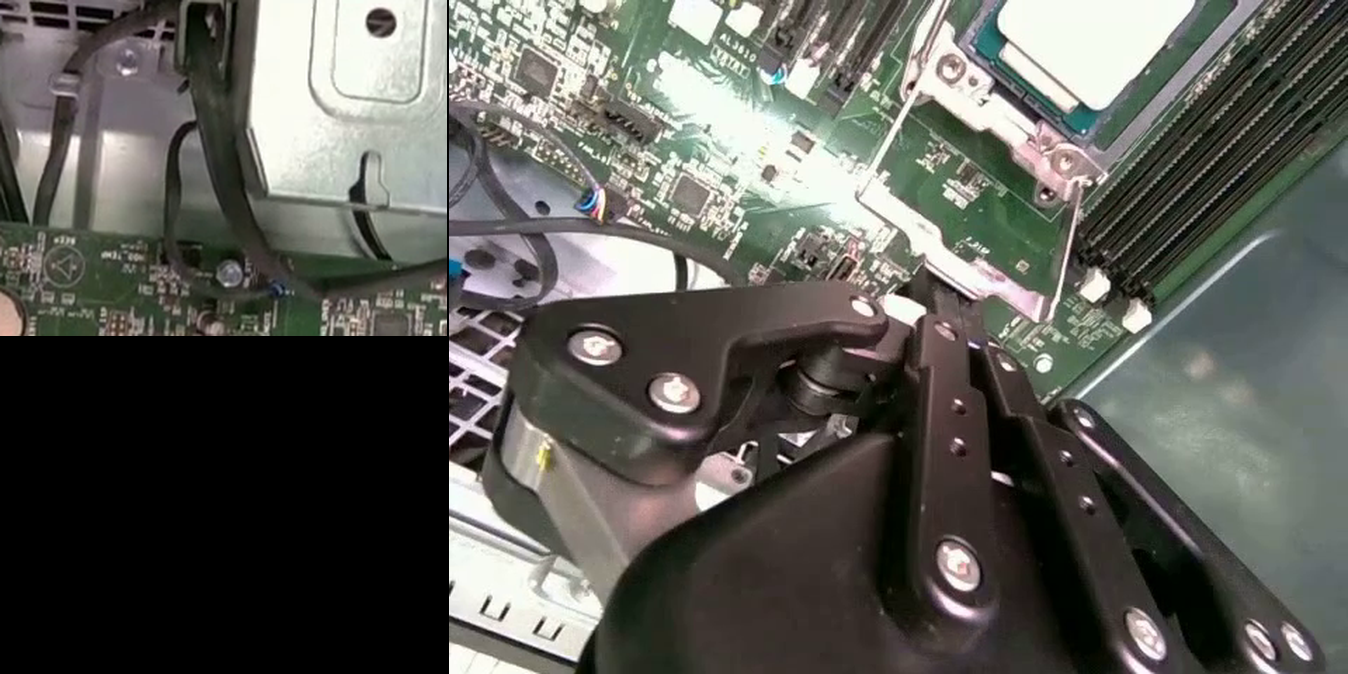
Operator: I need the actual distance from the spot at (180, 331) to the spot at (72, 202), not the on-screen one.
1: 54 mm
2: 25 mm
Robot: 1
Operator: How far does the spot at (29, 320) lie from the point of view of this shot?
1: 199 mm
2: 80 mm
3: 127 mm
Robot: 1
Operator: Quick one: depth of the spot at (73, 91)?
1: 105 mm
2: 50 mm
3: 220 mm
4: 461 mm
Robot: 3
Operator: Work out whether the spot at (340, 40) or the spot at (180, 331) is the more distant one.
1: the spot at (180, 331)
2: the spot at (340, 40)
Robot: 1
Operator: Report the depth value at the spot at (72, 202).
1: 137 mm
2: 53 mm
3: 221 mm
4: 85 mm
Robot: 3
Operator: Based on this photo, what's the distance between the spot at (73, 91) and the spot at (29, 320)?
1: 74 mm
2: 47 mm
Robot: 1
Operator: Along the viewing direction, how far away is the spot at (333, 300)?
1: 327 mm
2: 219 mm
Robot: 2
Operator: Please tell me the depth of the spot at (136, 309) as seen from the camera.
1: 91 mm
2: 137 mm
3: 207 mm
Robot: 3
